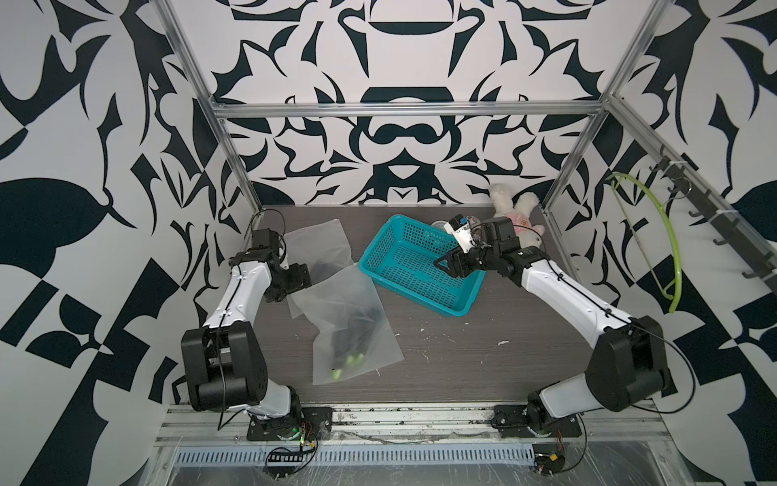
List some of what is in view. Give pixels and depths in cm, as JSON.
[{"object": "green tube hoop", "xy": [621, 175], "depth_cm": 85.1}]
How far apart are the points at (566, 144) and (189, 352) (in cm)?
118.7
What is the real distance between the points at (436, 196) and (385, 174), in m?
0.233
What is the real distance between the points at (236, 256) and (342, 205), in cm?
65.7
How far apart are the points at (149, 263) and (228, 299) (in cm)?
35.5
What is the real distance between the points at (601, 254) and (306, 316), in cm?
91.4
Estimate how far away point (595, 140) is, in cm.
100.6
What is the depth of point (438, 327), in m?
0.919
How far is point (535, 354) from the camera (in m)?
0.863
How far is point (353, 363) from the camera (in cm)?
83.0
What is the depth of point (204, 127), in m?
0.948
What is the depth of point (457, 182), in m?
1.184
